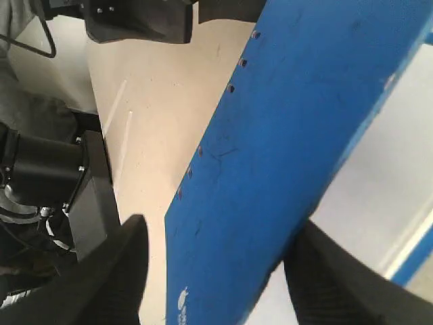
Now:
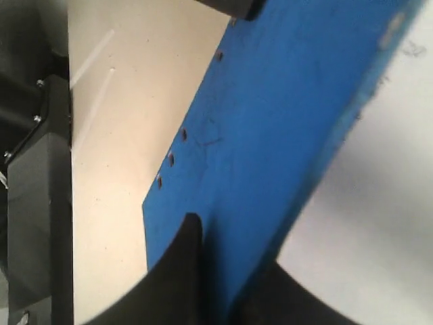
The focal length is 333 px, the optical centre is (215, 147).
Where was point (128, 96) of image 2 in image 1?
[151, 128]
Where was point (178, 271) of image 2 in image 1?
on the gripper
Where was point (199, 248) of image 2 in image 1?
on the gripper
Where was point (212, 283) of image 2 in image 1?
on the gripper
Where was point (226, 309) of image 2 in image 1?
on the gripper
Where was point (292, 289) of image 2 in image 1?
on the gripper
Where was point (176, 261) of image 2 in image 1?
on the gripper
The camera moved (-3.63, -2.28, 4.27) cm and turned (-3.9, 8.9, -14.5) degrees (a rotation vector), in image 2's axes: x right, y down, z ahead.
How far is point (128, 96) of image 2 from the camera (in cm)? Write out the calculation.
Same point in image 1: (151, 128)
Lens distortion: small
Without the rotation = (151, 128) rotated by (3.9, -8.9, 14.5) degrees = (105, 81)
Shift in x = 105 - 128 = -23 px
Pixels from centre = 105 - 215 = -110 px
Depth = (focal length × move right - pixels from centre × move ahead) / shift = (333 × (-3.63) - (-110) × 4.27) / (-23) = (-1208.79 - (-469.7)) / (-23) = -739.09 / (-23) = 32.1 cm
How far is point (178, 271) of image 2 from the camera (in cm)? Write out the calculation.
Same point in image 1: it moves with the camera, so can't triangulate
Depth ≈ 7.9 cm
